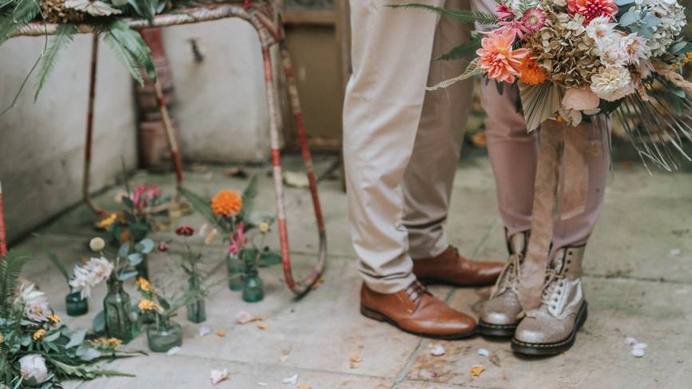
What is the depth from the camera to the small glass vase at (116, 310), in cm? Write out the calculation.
Edges: (115, 277), (120, 340)
True size across the line of sight ≈ 16.9 cm
Size in pixels = √((120 - 115)² + (340 - 277)²) = 63 px
Focal length ≈ 930 px
Distance from the camera = focal length · true size / size in pixels = 930 · 16.9 / 63 = 249.5 cm
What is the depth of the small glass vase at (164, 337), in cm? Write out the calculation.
Edges: (146, 335), (182, 335)
True size across the line of sight ≈ 9.7 cm
Size in pixels = 182 - 146 = 36 px
Distance from the camera = focal length · true size / size in pixels = 930 · 9.7 / 36 = 250.6 cm
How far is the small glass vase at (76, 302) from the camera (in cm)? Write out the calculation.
Edges: (76, 291), (76, 316)
True size across the line of sight ≈ 7.2 cm
Size in pixels = 316 - 291 = 25 px
Distance from the camera = focal length · true size / size in pixels = 930 · 7.2 / 25 = 267.8 cm
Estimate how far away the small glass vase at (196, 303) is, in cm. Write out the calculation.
Edges: (193, 277), (197, 323)
True size across the line of sight ≈ 13.3 cm
Size in pixels = √((197 - 193)² + (323 - 277)²) = 46 px
Distance from the camera = focal length · true size / size in pixels = 930 · 13.3 / 46 = 268.9 cm
